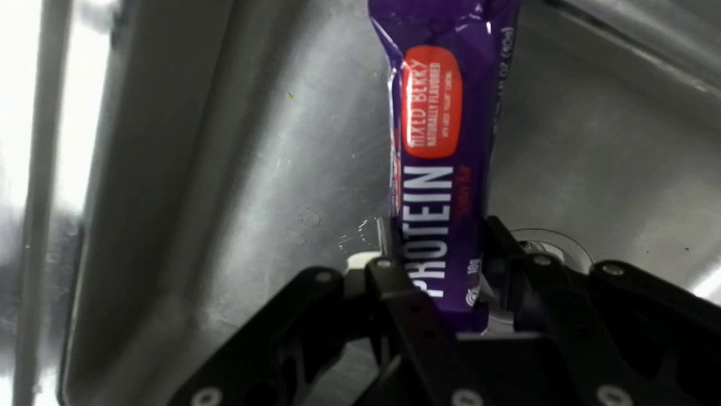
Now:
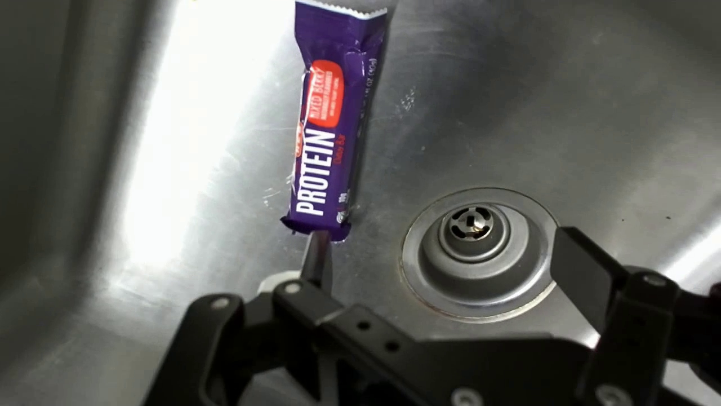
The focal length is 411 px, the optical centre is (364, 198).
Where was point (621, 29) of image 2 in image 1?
[638, 104]
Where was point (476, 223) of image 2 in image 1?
hidden
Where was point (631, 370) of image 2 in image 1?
on the gripper
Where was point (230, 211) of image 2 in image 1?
[311, 254]
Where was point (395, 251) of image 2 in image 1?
hidden
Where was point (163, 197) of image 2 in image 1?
[256, 245]
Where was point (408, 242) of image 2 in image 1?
hidden
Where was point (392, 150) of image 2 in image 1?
hidden
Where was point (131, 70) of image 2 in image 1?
[238, 152]
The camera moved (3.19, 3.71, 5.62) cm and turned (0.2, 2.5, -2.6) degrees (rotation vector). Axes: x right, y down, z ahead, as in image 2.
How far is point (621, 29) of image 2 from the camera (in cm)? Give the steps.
Match in image 1: (638, 104)
Lens distortion: small
Without the rotation = (638, 104) rotated by (-0.2, -2.5, 2.6) degrees = (616, 120)
Disparity in y = 120 − 29 = 91 px
Pixels from centre = 120 − 198 = -78 px
Depth = (focal length × move down − pixels from centre × move ahead) ÷ disparity = (411 × 3.71 − (-78) × 5.62) ÷ 91 = (1524.81 − (-438.36)) ÷ 91 = 1963.17 ÷ 91 = 21.6 cm
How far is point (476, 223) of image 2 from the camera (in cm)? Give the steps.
Match in image 1: hidden, so can't triangulate
Depth by eye ≈ 32.9 cm
